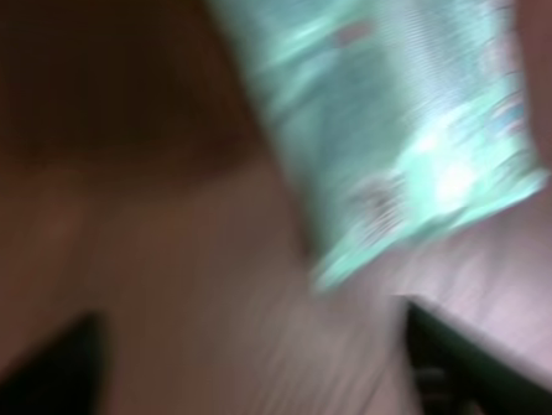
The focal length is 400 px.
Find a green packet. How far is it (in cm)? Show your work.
Location: (395, 118)
Opposite edges: (264, 127), (510, 31)
Apparent span = sqrt((510 - 264)^2 + (127 - 31)^2) = 264 px
Physical span: about 9.7 cm
Distance = focal length * physical span / apparent span = 400 * 9.7 / 264 = 14.7 cm
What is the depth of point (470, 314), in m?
0.17
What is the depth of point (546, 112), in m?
0.15
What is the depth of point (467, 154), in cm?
14.9
